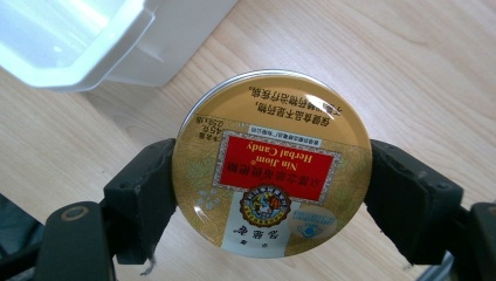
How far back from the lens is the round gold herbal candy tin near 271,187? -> About 7.7 centimeters from the camera.
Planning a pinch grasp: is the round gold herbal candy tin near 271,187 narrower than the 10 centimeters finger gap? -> yes
